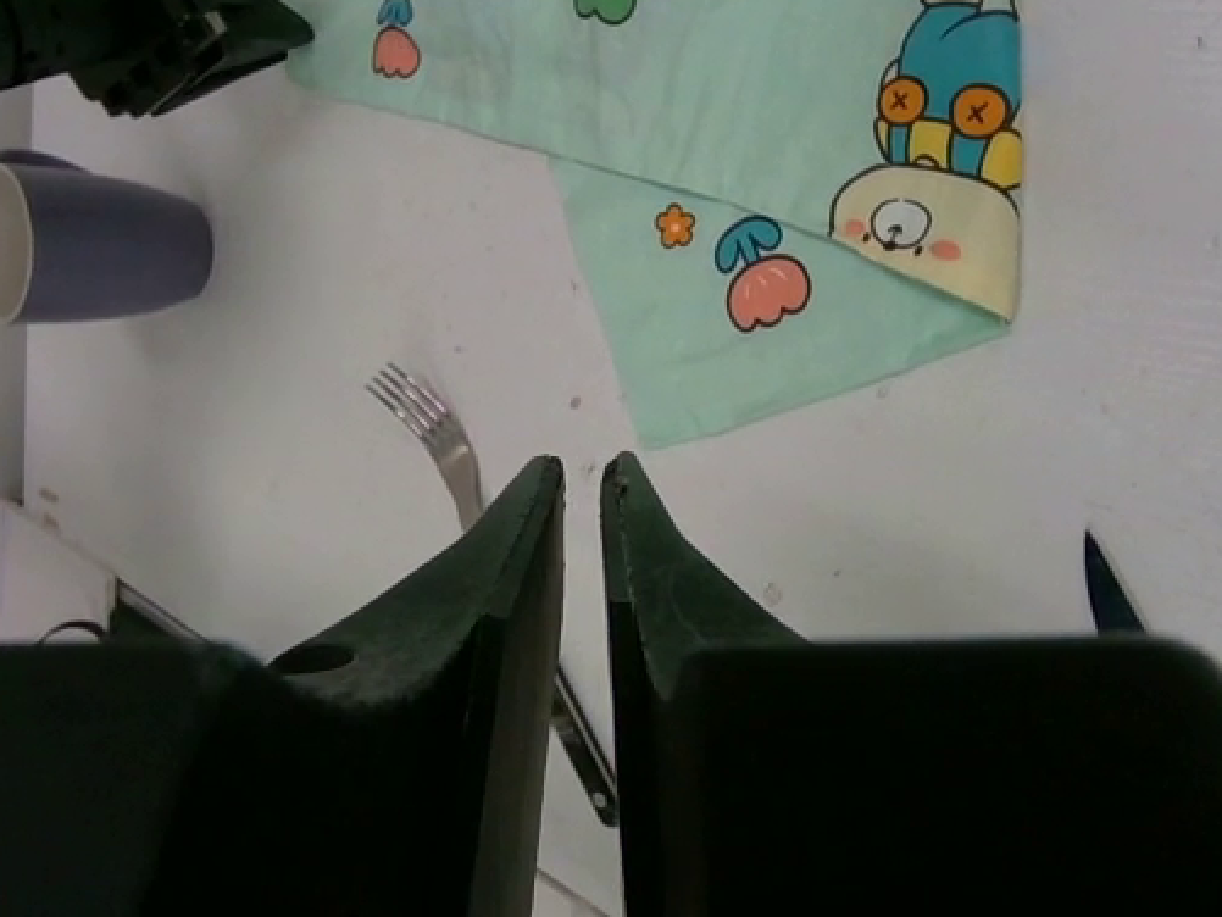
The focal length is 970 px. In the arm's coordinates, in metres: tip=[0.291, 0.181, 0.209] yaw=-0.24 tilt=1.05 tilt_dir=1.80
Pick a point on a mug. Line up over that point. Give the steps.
Mug: at (71, 242)
Where the gripper would land: (974, 412)
Gap right in the picture ≈ -0.404 m
Gap up in the picture ≈ 0.079 m
Picture right, in the arm's axes = (cos(yaw), sin(yaw)) = (cos(-0.24), sin(-0.24)) = (0.971, -0.238)
Picture up, in the arm's axes = (-sin(yaw), cos(yaw)) = (0.238, 0.971)
Move = gap right · picture right + gap up · picture up = -0.404 · (0.971, -0.238) + 0.079 · (0.238, 0.971) = (-0.373, 0.173) m
Goal = tip + move = (0.291, 0.181) + (-0.373, 0.173) = (-0.082, 0.354) m
Distance to move = √((-0.373)² + 0.173²) = 0.411 m
Already lined up (within 0.02 m)? 0.411 ≥ 0.02, so no
